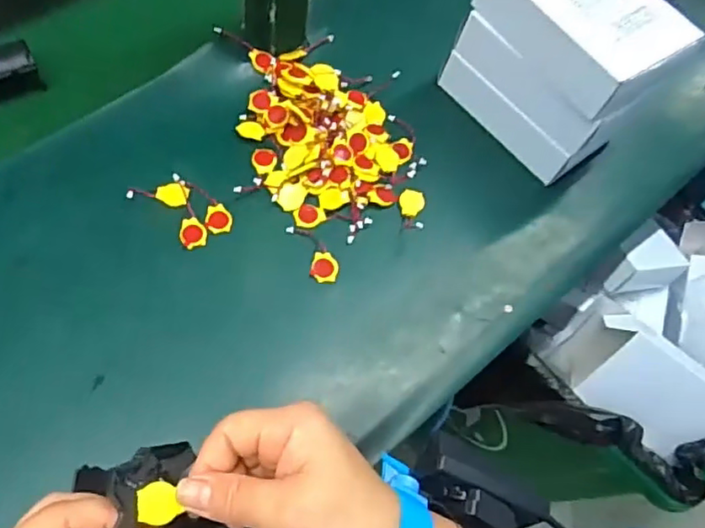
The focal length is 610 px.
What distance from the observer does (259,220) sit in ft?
1.543

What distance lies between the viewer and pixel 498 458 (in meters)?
0.818

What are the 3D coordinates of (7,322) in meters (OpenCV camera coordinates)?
(-0.243, 0.041, 0.405)

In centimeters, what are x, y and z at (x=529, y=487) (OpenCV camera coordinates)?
(21.7, 27.7, 77.2)

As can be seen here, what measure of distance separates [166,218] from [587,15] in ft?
1.119

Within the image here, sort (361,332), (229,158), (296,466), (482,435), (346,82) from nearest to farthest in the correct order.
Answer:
1. (296,466)
2. (361,332)
3. (229,158)
4. (346,82)
5. (482,435)

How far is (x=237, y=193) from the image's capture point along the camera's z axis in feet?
1.549

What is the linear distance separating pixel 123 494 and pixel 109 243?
215 millimetres

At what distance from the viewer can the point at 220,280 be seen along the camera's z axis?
0.449 meters

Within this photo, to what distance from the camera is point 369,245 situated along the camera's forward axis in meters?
0.479

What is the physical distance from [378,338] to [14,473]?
0.868 feet

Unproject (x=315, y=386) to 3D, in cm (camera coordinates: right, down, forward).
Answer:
(-2.7, 8.8, 42.9)

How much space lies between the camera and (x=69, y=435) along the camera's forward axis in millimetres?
395

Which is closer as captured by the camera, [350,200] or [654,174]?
[350,200]

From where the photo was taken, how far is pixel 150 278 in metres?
0.439

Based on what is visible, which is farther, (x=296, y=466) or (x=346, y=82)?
(x=346, y=82)

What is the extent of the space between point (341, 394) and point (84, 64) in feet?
1.224

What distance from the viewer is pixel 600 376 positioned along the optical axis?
0.625m

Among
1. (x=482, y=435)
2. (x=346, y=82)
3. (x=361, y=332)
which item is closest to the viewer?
(x=361, y=332)

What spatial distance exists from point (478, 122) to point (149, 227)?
0.303 m

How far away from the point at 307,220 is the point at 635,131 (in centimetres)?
32.9

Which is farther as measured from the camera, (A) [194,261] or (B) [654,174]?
(B) [654,174]

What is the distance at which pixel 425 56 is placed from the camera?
0.578 m
